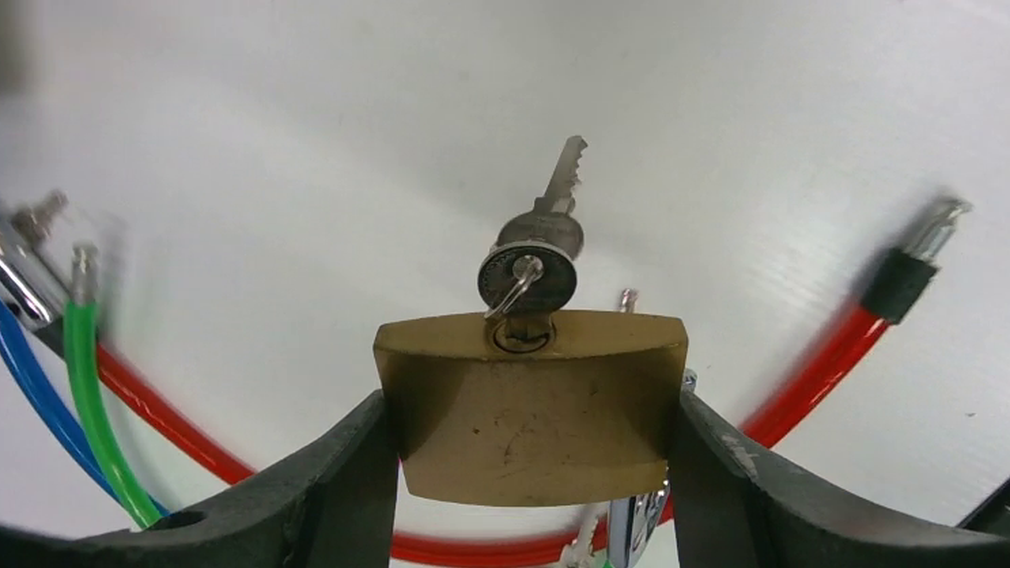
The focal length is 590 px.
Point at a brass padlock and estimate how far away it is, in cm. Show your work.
Pixel: (530, 428)
Edge pixels: (388, 408), (674, 408)
Apparent span = 674 - 388 = 286 px
Real span ~ 6.3 cm
Distance from the camera = focal length * real span / apparent span = 590 * 6.3 / 286 = 13.0 cm
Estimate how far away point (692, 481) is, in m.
0.115
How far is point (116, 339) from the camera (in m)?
0.325
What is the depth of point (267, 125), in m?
0.254
